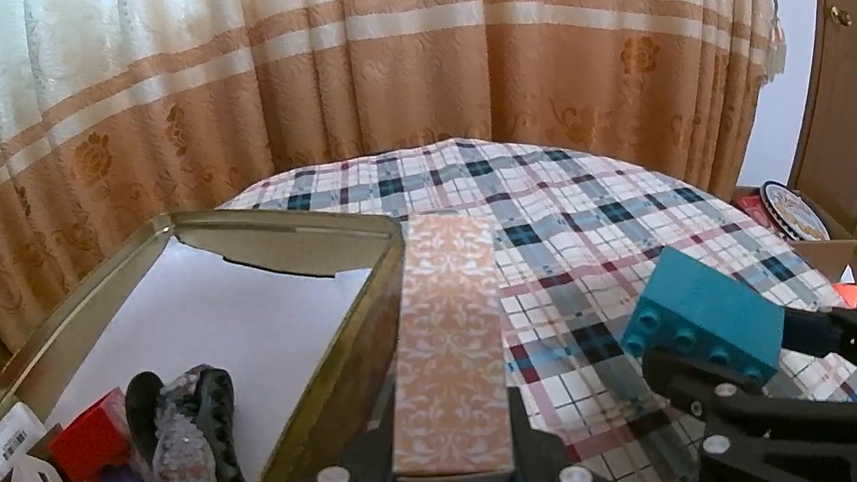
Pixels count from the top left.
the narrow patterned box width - 0.025 m
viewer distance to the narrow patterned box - 0.096 m
